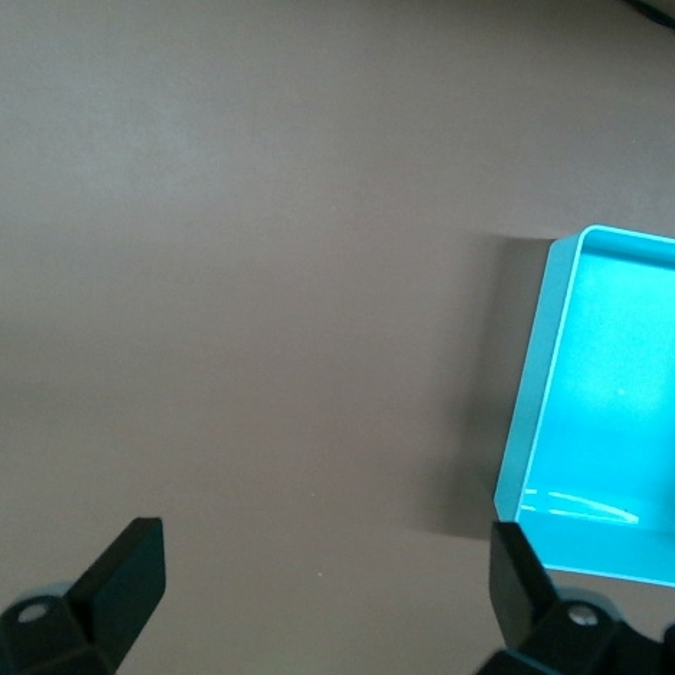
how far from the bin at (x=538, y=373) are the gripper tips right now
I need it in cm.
42 cm
